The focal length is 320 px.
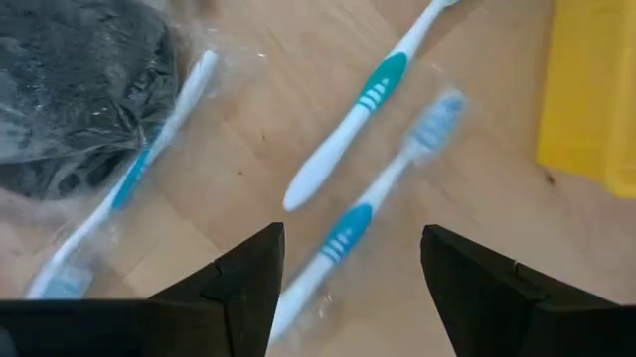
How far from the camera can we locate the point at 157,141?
14.6 centimetres

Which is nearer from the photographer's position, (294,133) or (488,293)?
(488,293)

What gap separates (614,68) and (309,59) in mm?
121

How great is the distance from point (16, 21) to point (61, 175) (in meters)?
0.062

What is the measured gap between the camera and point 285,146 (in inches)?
6.11

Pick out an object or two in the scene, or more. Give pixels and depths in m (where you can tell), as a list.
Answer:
- clear wrapper (130,183)
- bagged black disc (70,94): 0.128 m

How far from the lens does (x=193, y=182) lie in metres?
0.155

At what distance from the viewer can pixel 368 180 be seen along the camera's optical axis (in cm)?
15.7

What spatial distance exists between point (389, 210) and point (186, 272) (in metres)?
0.105

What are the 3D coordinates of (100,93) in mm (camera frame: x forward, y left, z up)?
(129, 88, 35)

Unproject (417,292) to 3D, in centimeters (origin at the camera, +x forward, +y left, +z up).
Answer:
(16.3, -5.0, -5.7)

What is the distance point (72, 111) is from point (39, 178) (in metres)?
0.038

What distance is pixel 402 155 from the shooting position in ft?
0.514

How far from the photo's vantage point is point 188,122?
0.152 m

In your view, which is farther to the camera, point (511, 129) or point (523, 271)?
point (511, 129)

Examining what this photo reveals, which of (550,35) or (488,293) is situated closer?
(488,293)

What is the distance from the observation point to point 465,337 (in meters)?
0.079

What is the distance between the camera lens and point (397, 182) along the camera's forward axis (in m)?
0.158
